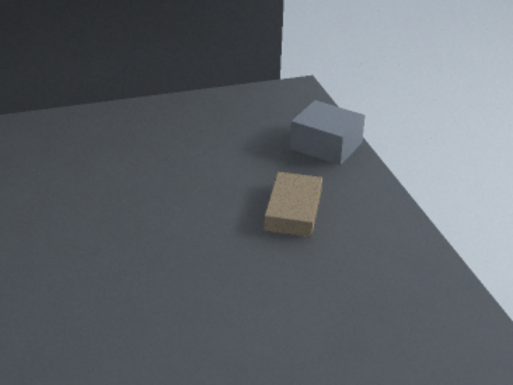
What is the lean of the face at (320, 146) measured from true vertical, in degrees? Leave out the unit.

0

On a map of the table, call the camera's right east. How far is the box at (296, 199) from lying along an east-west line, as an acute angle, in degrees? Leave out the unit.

80

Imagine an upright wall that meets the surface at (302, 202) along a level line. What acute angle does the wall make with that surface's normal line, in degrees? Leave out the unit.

0

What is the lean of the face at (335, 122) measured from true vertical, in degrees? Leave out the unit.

90

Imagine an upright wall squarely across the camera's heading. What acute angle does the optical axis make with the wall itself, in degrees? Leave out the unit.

55

